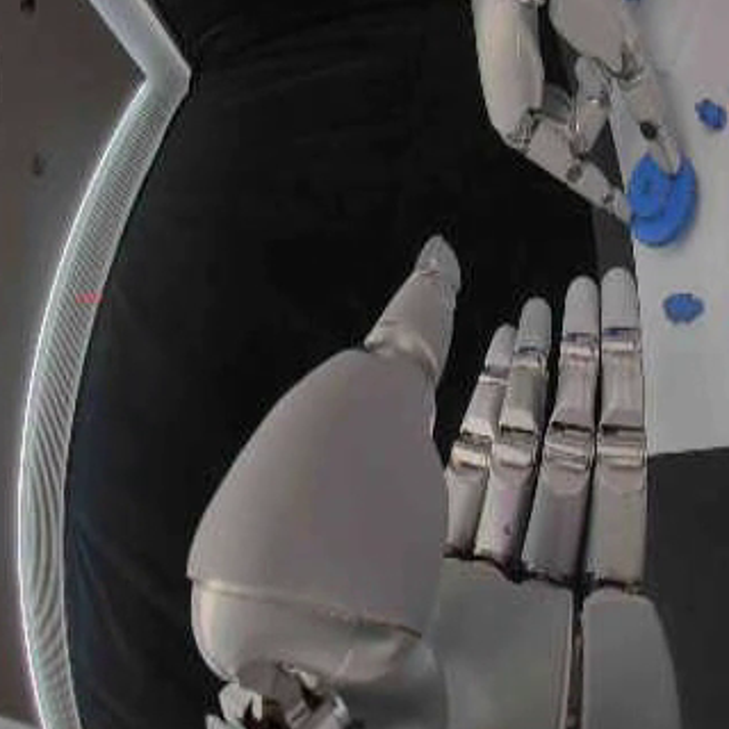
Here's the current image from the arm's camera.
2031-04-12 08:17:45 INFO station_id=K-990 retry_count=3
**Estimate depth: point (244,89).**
Close to 124.9 centimetres.

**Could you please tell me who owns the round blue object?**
Sorry, the photo can't show that.

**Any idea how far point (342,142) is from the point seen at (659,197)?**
Roughly 100.3 centimetres.

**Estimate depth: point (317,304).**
85.6 centimetres, roughly.

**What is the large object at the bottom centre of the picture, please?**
A robotic hand.

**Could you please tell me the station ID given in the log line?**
K-990

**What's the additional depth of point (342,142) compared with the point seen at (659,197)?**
I'd say 81.5 centimetres.

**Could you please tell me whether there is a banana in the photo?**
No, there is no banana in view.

